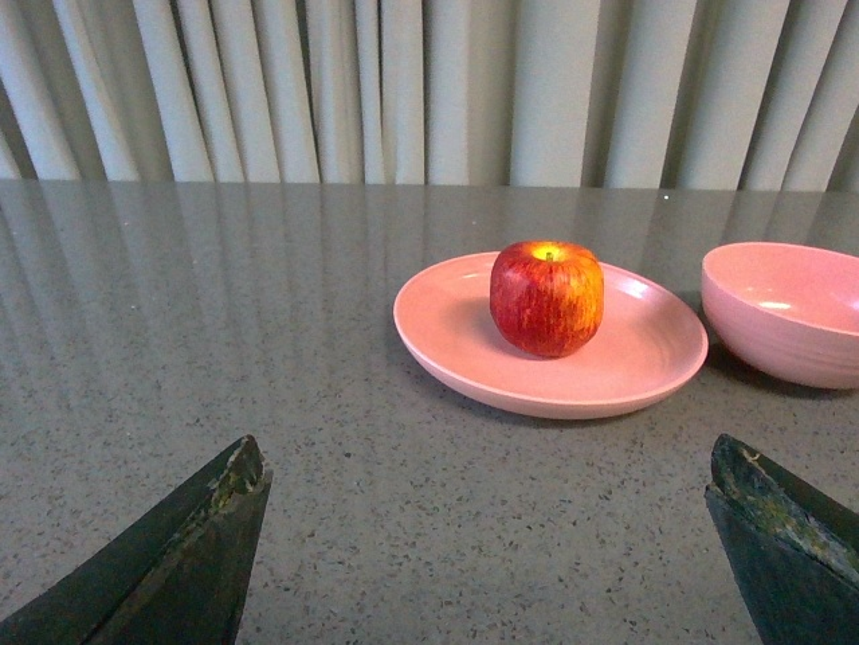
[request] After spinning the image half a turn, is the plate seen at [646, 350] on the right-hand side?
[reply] no
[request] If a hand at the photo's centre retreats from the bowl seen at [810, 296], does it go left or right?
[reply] left
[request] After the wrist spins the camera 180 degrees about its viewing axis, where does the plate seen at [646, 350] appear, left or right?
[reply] left
